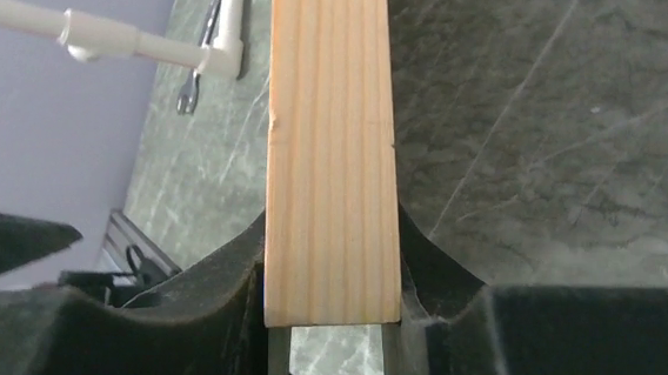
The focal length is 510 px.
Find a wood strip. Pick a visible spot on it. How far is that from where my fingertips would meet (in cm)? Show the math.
Where the fingertips would meet: at (343, 200), depth ≈ 14.9 cm
Wood strip: at (331, 250), depth ≈ 9.1 cm
Ahead = object depth - fingertip depth = 9.1 - 14.9 = -5.8 cm
Right of the fingertips ≈ 0.0 cm
Down from the fingertips ≈ 0.2 cm
Distance = √(ahead² + right² + down²) = √((-5.8)² + 0.0² + 0.2²) = 5.8 cm
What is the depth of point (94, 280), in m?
0.548
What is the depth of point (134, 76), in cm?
83.3
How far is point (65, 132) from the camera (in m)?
0.784
